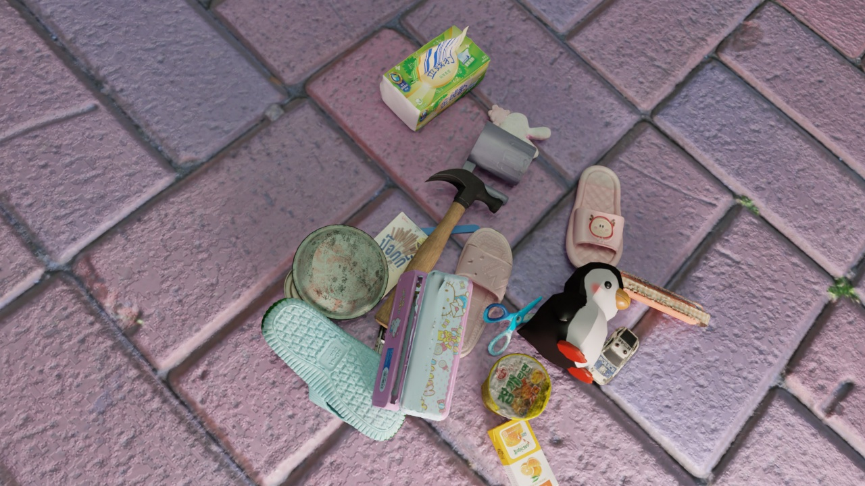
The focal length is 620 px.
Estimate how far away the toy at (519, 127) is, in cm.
118.3
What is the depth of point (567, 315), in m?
0.957
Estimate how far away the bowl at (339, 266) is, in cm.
98.5
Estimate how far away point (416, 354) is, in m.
0.887
